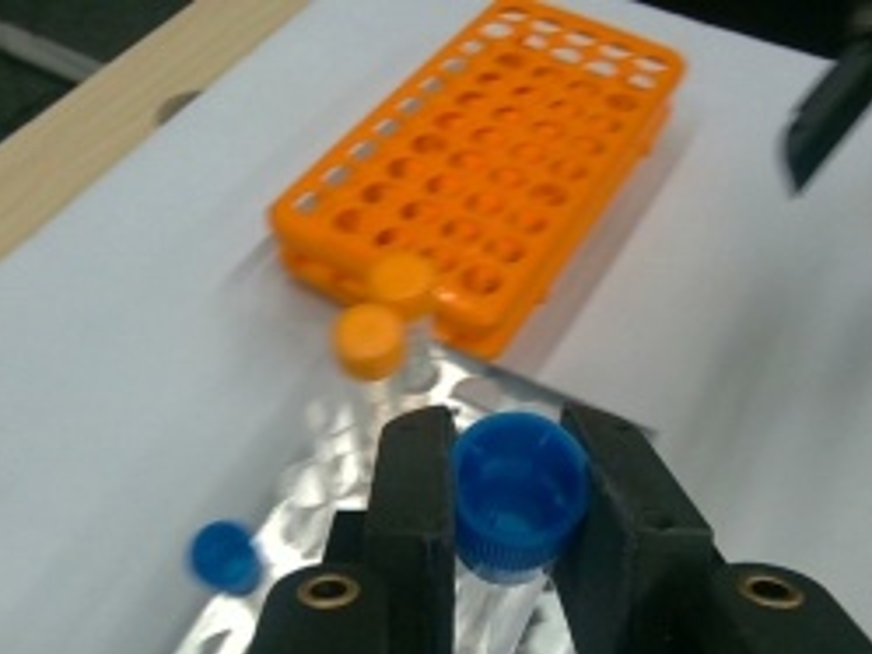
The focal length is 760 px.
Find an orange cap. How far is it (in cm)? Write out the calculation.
Location: (369, 323)
Edge pixels: (369, 306), (369, 379)
Size in pixels = 379 - 306 = 73 px
Actual size ≈ 2.1 cm
Distance from the camera = focal length * actual size / size in pixels = 760 * 2.1 / 73 = 21.9 cm
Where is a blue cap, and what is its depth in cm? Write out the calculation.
Location: (520, 459)
Edge pixels: (520, 414), (520, 582)
Size in pixels = 582 - 414 = 168 px
Actual size ≈ 2.2 cm
Distance from the camera = focal length * actual size / size in pixels = 760 * 2.2 / 168 = 10.0 cm
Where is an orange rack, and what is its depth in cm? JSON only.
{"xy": [474, 180], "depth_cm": 37.0}
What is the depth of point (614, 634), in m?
0.079
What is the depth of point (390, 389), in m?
0.228
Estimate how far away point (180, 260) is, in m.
0.399
